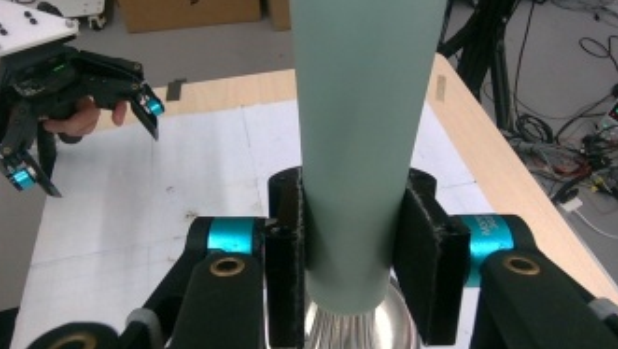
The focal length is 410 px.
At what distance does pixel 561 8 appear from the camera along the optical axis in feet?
6.73

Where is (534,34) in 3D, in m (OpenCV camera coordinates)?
(1.049, -0.650, 1.901)

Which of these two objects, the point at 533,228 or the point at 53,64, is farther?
the point at 533,228

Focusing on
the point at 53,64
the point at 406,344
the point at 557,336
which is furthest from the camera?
the point at 406,344

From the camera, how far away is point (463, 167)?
19.83 inches

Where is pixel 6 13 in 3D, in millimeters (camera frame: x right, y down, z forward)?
(-216, -115, 290)

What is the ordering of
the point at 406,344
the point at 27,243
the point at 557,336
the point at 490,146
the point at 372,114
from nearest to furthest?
the point at 557,336 → the point at 372,114 → the point at 406,344 → the point at 490,146 → the point at 27,243

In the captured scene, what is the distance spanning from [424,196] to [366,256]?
0.062 ft

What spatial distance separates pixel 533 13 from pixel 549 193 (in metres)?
1.16

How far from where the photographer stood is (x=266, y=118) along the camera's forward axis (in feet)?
1.83

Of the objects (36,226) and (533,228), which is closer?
(533,228)

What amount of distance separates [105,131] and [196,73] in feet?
4.00

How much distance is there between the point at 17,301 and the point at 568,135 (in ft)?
5.97

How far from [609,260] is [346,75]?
4.641 ft

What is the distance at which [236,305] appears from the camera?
61 millimetres

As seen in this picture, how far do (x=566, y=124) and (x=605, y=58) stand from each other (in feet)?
1.77

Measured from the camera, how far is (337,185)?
8.4cm

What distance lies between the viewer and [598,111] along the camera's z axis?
1.55 m

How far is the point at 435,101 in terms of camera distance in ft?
1.96

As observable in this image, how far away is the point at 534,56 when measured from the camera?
1788 millimetres

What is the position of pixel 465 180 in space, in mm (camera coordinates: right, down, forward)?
(189, 7, 490)

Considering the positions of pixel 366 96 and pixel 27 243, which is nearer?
pixel 366 96

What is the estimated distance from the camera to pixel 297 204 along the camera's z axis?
8.9 cm
